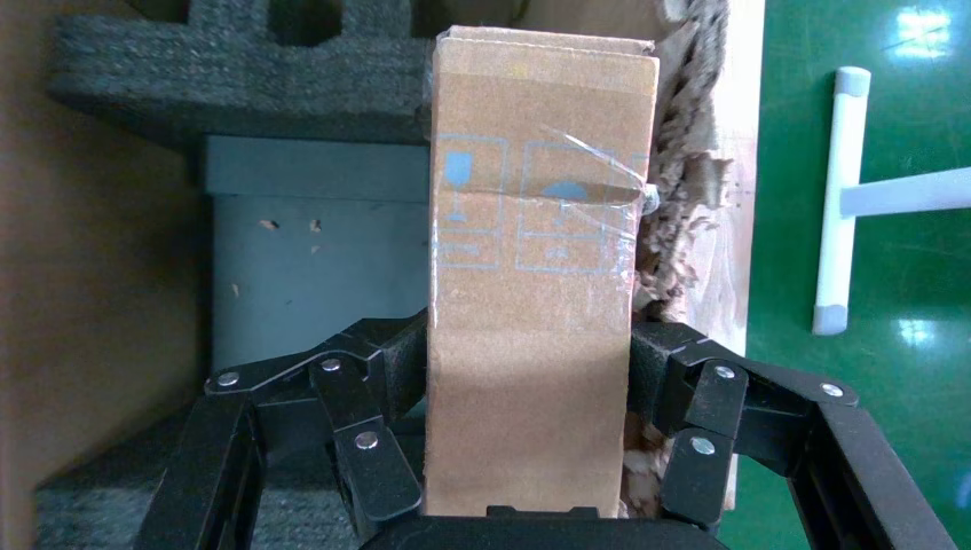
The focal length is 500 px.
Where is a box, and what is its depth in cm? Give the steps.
Position in the image: (534, 264)
Edges: (430, 270), (633, 275)
Span in pixels = sqrt((633 - 430)**2 + (275 - 270)**2) = 203 px
Actual span ~ 5.1 cm
Distance from the camera = focal length * actual span / span in pixels = 500 * 5.1 / 203 = 12.6 cm
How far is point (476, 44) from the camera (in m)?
0.113
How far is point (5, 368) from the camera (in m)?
0.256
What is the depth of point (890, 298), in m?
0.373
